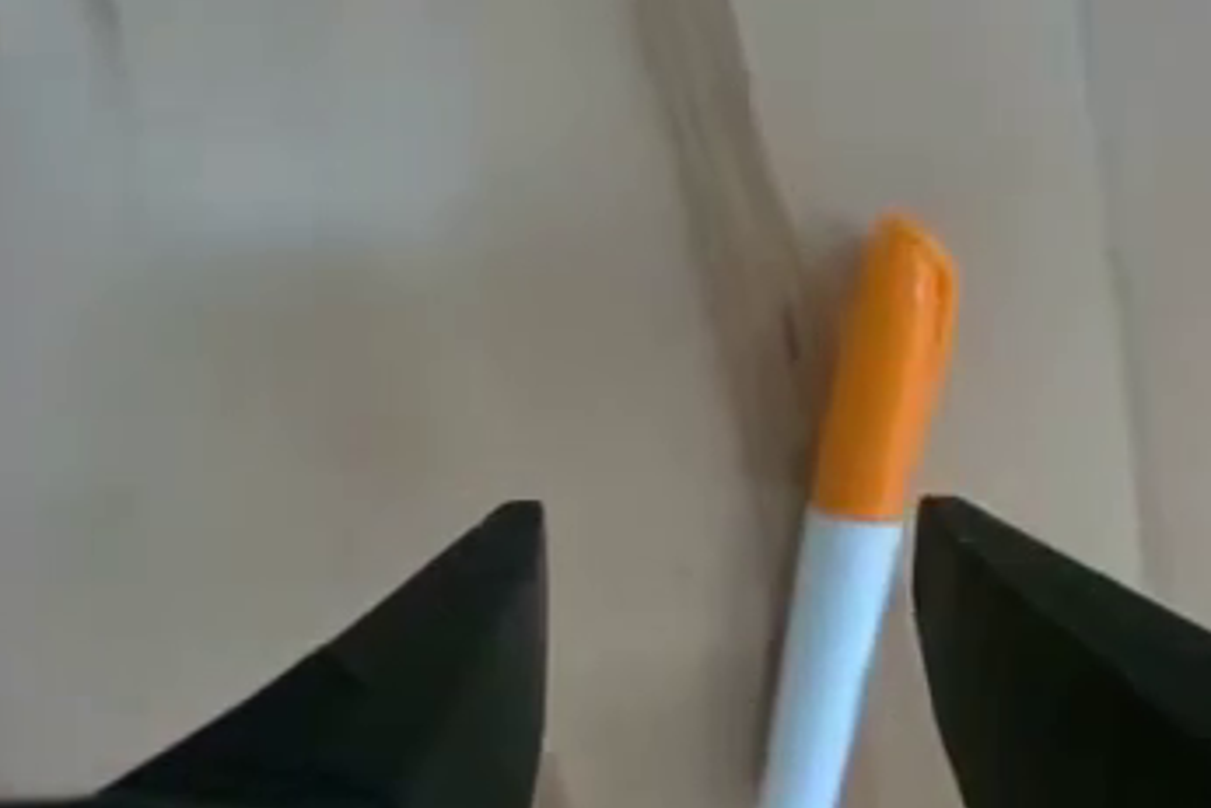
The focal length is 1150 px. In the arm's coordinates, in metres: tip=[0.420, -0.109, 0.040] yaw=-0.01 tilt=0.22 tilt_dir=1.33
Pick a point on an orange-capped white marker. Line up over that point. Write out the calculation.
Orange-capped white marker: pixel (897, 341)
Spot straight below the gripper: (704, 461)
Error right in the image: about 0.024 m
Error up in the image: about 0.017 m
Image right, in the arm's axes = (cos(yaw), sin(yaw)) = (cos(-0.01), sin(-0.01)) = (1.000, -0.010)
Image up, in the arm's axes = (-sin(yaw), cos(yaw)) = (0.010, 1.000)
Move = error right * image right + error up * image up = 0.024 * (1.000, -0.010) + 0.017 * (0.010, 1.000) = (0.024, 0.017) m
Target = tip + move = (0.420, -0.109) + (0.024, 0.017) = (0.444, -0.092) m
Distance to move = sqrt(0.024^2 + 0.017^2) = 0.029 m
Lined up already (within 0.02 m)? 0.029 >= 0.02, so no
